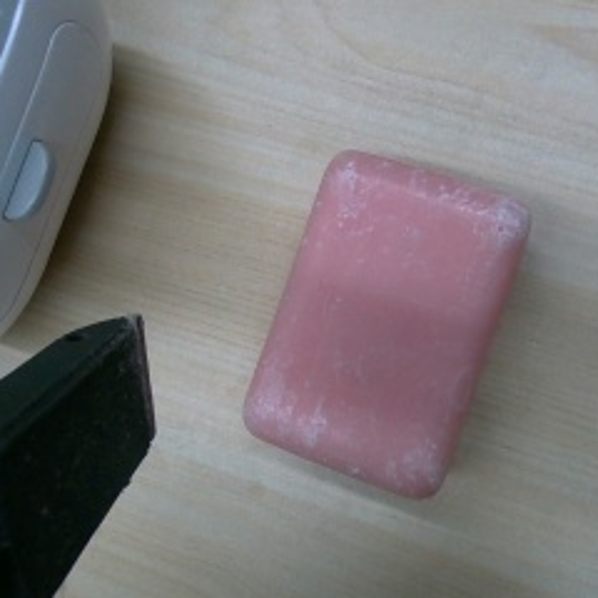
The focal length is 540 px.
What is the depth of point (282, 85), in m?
0.168
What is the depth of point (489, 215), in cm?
12.5
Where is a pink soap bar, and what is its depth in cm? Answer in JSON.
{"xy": [412, 245], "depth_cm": 12.8}
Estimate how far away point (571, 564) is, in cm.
14.5
